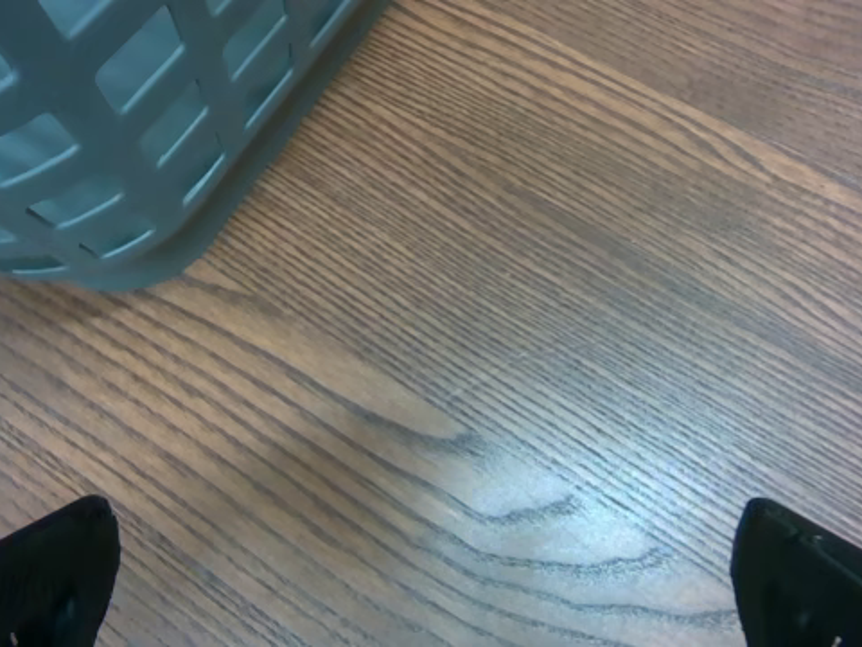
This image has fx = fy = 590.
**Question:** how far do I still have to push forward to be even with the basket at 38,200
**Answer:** Approx. 0.053 metres.

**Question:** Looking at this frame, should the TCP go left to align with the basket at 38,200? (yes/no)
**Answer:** Yes

